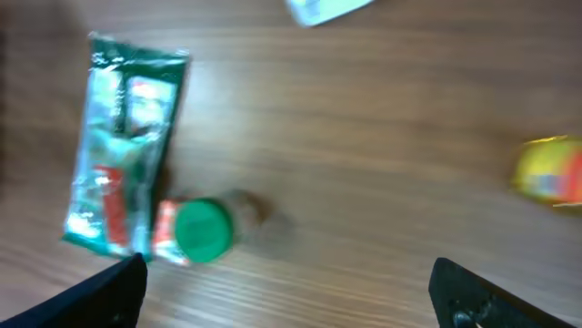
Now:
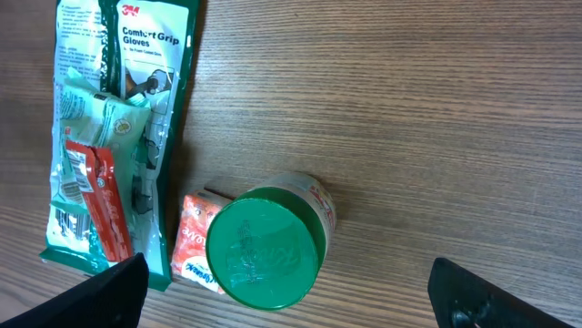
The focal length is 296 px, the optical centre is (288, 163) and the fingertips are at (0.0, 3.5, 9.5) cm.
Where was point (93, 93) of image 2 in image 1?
[110, 134]
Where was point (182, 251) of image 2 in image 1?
[159, 236]
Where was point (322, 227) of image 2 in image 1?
[237, 221]
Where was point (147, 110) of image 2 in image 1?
[144, 147]
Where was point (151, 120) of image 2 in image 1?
[146, 153]
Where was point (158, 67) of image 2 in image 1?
[154, 119]
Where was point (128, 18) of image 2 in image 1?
[137, 89]
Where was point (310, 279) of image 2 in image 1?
[222, 246]
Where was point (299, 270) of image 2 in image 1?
[217, 241]
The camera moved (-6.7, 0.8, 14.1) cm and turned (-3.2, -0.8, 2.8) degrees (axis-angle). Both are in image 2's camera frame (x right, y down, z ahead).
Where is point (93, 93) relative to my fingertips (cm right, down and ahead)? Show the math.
Match in image 1: (110, 134)
Lens distortion: small
Without the rotation = (110, 134) rotated by (3.2, 0.8, -2.8) degrees = (113, 126)
Shift in y = 126 - 93 = 33 px
Pixels from centre = 126 - 163 = -37 px
Depth = (focal length × move down - pixels from centre × move ahead) / shift = (296 × 0.8 - (-37) × 14.1) / 33 = (236.8 - (-521.7)) / 33 = 758.5 / 33 = 23.0 cm
Right of the camera ≈ -15.3 cm
Down from the camera ≈ -5.5 cm
From the fingertips = (right, down, depth) - fingertips = (-15.3, -5.5, 23.0) - (0.0, 3.5, 9.5) = (-15.3, -9.0, 13.5) cm
Is that point where the fingertips would close? no
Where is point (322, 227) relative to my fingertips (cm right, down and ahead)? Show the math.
Match in image 1: (237, 221)
Lens distortion: small
Without the rotation = (237, 221) rotated by (3.2, 0.8, -2.8) degrees = (244, 206)
Shift in x = 244 - 322 = -78 px
Pixels from centre = 244 - 288 = -44 px
Depth = (focal length × move right - pixels from centre × move ahead) / shift = (296 × (-6.7) - (-44) × 14.1) / (-78) = (-1983.2 - (-620.4)) / (-78) = -1362.8 / (-78) = 17.5 cm
Right of the camera = (x - centre x) × depth / focal length = (322 - 288) × 17.5 / 296 = 2.0 cm
Down from the camera = (y - centre y) × depth / focal length = (227 - 163) × 17.5 / 296 = 3.8 cm
From the fingertips = (right, down, depth) - fingertips = (2.0, 3.8, 17.5) - (0.0, 3.5, 9.5) = (2.0, 0.3, 8.0) cm
Is that point where the fingertips would close? no
